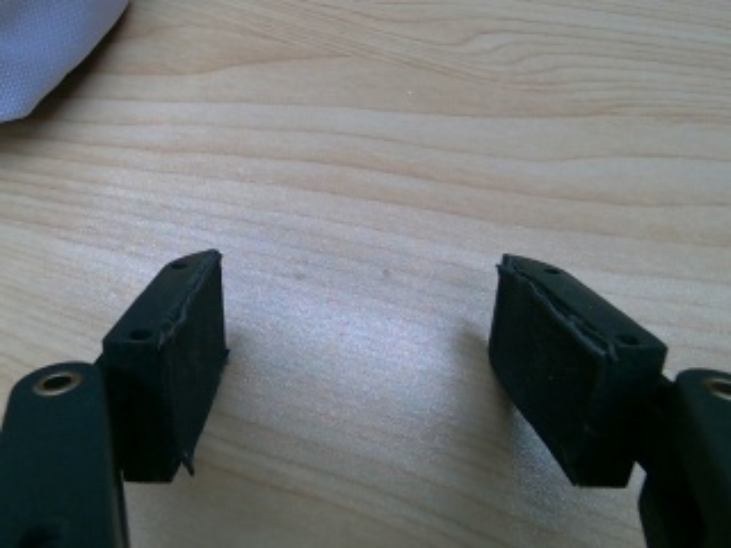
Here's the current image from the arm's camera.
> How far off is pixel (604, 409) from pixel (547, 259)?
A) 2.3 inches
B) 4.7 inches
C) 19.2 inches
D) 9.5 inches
A) 2.3 inches
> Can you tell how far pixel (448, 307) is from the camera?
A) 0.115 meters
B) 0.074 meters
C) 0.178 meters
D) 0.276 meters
A) 0.115 meters
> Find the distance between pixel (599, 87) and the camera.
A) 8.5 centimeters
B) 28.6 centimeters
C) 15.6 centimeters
C) 15.6 centimeters
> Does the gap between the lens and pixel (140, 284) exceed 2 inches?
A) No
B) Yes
B) Yes
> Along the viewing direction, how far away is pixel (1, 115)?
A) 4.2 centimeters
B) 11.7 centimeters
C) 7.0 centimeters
B) 11.7 centimeters
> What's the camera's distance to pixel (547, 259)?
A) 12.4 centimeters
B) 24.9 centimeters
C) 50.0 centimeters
A) 12.4 centimeters
